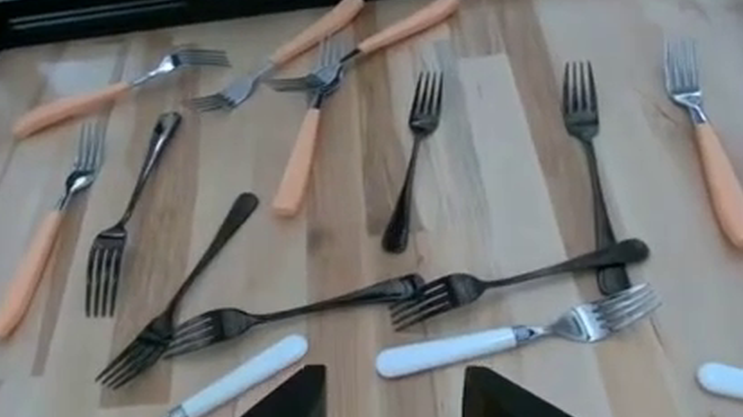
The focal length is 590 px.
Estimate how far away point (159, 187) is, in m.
0.467
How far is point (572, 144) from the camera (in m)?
0.441
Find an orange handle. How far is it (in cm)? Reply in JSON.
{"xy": [6, 317], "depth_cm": 40.6}
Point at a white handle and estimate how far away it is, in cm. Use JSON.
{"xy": [286, 351], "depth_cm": 37.2}
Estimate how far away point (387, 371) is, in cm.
35.6
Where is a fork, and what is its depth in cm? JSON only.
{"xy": [603, 317], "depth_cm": 36.0}
